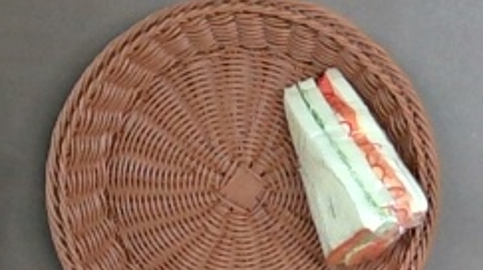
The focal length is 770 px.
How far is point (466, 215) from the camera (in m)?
0.631
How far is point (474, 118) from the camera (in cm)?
61.9
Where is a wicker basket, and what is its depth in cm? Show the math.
Pixel: (175, 197)
Edge pixels: (46, 187), (436, 187)
Span in pixels = 436 - 46 = 390 px
True span ≈ 28.9 cm
Depth = focal length × true span / span in pixels = 770 × 28.9 / 390 = 57.1 cm
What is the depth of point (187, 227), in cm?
61.3
